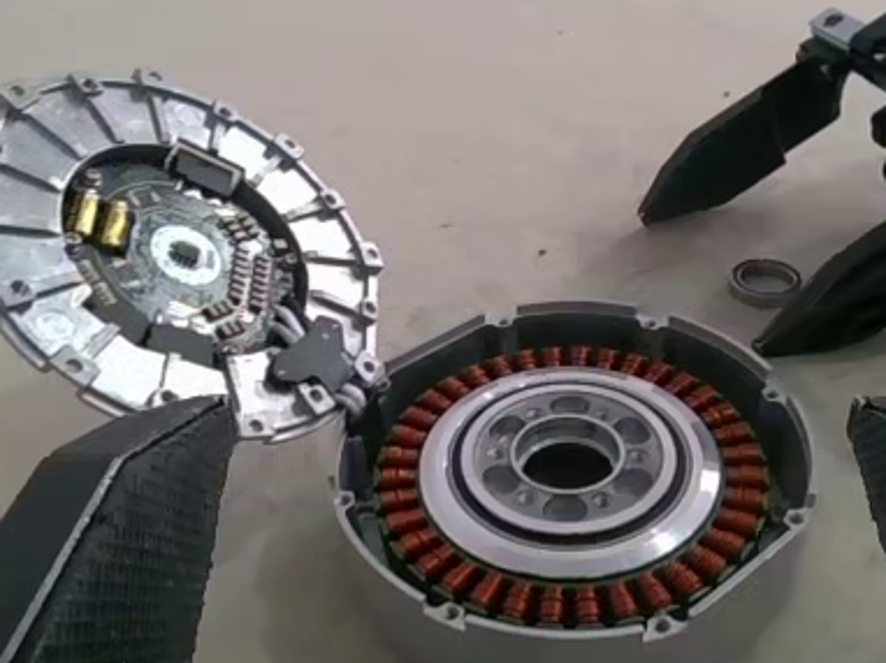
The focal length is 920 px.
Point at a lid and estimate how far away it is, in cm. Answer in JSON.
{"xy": [154, 246], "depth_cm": 18.2}
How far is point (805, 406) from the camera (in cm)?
21.9
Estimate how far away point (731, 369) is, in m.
0.20
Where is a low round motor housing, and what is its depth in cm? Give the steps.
Position in the image: (578, 478)
Edge pixels: (344, 449), (792, 567)
Apparent span = sqrt((792 - 344)^2 + (567 - 449)^2) = 463 px
Real span ≈ 9.0 cm
Depth = focal length * real span / apparent span = 920 * 9.0 / 463 = 17.9 cm
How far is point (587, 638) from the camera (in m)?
0.14
